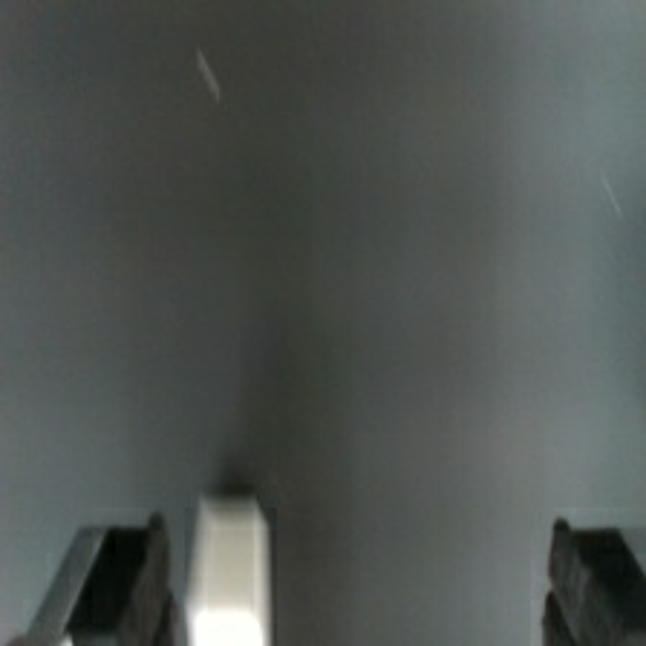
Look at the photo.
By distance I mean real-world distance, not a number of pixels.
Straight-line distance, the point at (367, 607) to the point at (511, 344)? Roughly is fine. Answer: Around 3 inches.
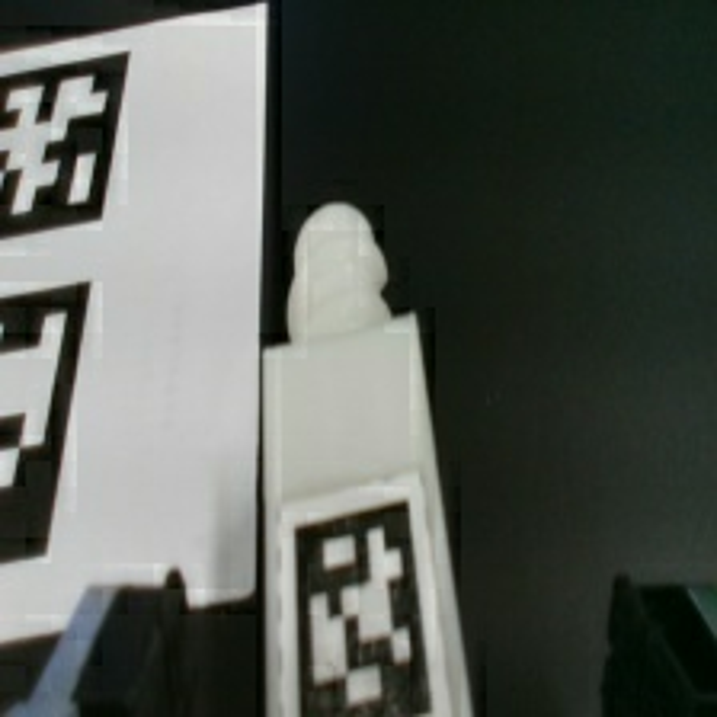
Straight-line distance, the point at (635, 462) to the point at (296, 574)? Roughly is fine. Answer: Around 3 inches.
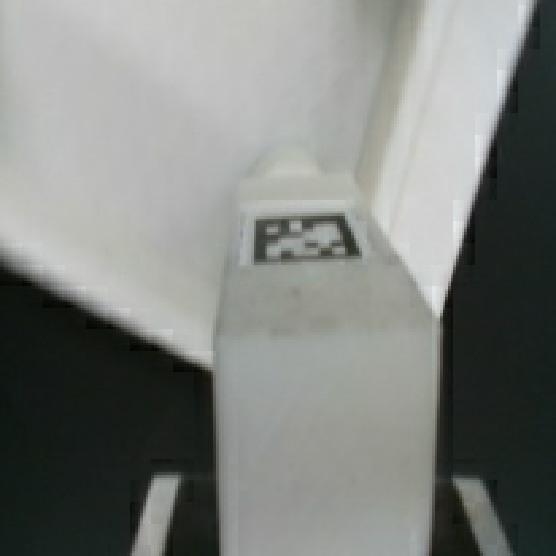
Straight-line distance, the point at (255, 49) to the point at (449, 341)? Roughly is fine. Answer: Around 4 inches.
